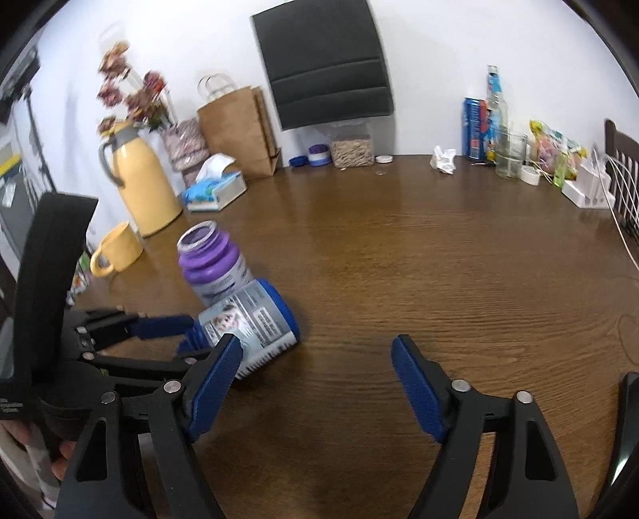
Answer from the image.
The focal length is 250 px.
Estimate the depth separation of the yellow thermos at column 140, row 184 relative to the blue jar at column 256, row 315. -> 11.0 inches
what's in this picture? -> A wrist-style camera view of a wooden table with a purple container and a blue and white one near the gripper, and a yellow pitcher, mug, tissues, paper bag and drinks toward the back.
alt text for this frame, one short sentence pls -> Black gripper jaws with blue pads over a cluttered brown wooden table.
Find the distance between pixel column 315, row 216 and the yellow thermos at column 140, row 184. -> 17.5 inches
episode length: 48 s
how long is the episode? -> 48 s
